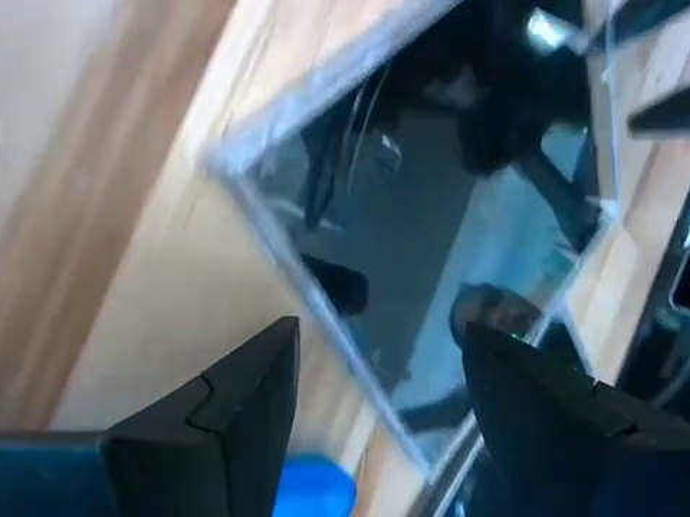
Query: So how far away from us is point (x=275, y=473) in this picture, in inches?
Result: 3.3 in from the camera.
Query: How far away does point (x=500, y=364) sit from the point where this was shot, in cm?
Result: It's roughly 8.6 cm from the lens.
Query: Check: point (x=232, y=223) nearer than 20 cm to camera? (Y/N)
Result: Y
